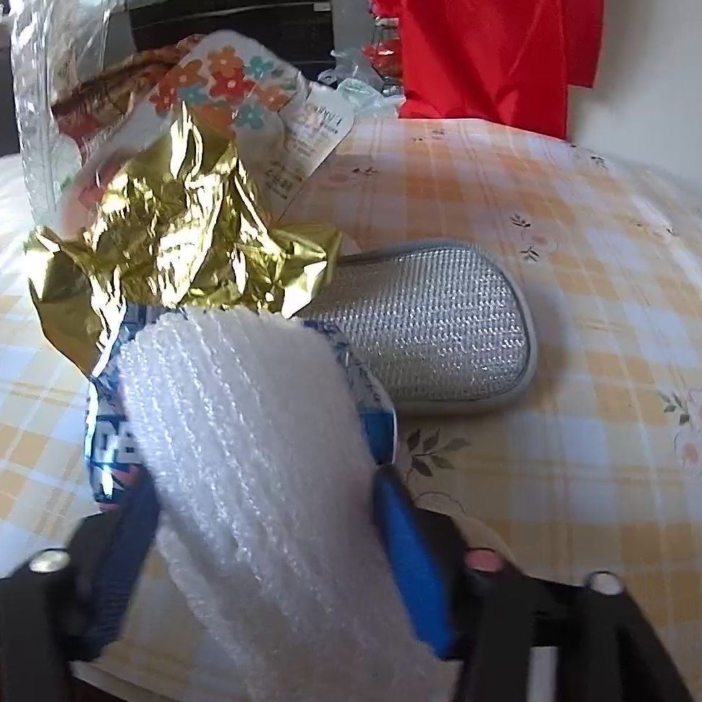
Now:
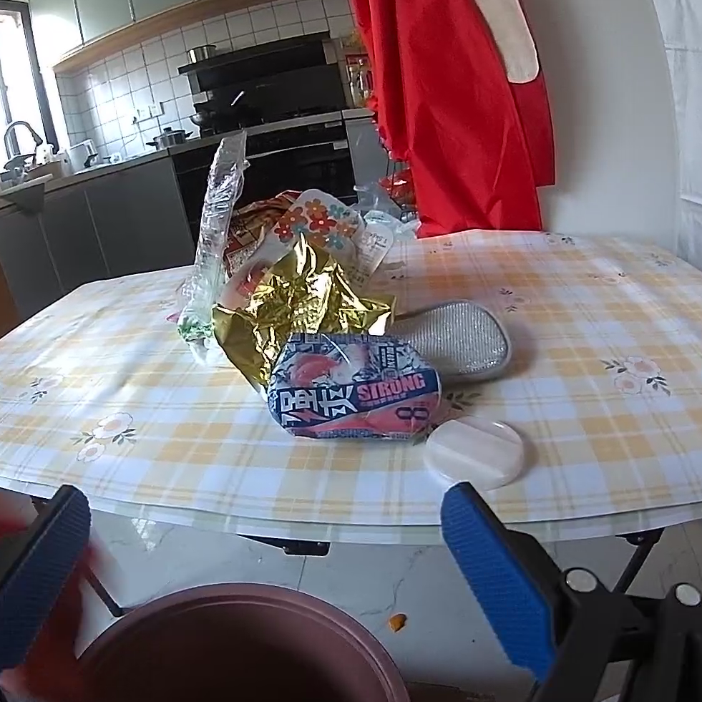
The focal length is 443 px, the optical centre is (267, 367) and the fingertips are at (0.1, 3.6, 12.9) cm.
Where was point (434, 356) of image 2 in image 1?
[399, 354]
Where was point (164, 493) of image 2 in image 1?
out of view
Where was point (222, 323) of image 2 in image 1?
[43, 262]
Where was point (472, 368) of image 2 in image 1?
[465, 387]
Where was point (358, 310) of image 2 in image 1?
[266, 252]
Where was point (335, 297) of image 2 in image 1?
[229, 222]
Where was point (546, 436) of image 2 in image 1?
[564, 564]
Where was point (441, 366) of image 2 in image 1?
[408, 380]
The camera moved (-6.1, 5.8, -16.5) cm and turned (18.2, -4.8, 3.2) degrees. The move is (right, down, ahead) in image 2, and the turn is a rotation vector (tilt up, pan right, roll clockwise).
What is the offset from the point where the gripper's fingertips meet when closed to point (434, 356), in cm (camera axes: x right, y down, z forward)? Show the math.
Match in image 1: (399, 354)
Lens distortion: small
Without the rotation = (399, 354) rotated by (-18.2, 4.8, -3.2) degrees = (450, 491)
Disparity in y = 491 - 356 = 135 px
Pixels from centre = 491 - 367 = 124 px
Depth = (focal length * move down - pixels from centre * move ahead) / disparity = (443 * 5.8 - 124 * (-16.5)) / 135 = (2569.4 - (-2046)) / 135 = 4615.4 / 135 = 34.2 cm
Right of the camera ~ 13.5 cm
Down from the camera ~ -0.9 cm
From the fingertips = (right, down, depth) - fingertips = (13.5, -0.9, 34.2) - (0.1, 3.6, 12.9) = (13.4, -4.5, 21.3) cm
Is that point where the fingertips would close? no
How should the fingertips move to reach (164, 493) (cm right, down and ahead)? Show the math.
Match in image 1: out of view, so can't triangulate
Depth ~ 29.4 cm
Right of the camera ~ -7.2 cm
Down from the camera ~ 8.8 cm
From the fingertips = (right, down, depth) - fingertips = (-7.2, 8.8, 29.4) - (0.1, 3.6, 12.9) = (-7.3, 5.2, 16.5) cm
Is that point where the fingertips would close? no
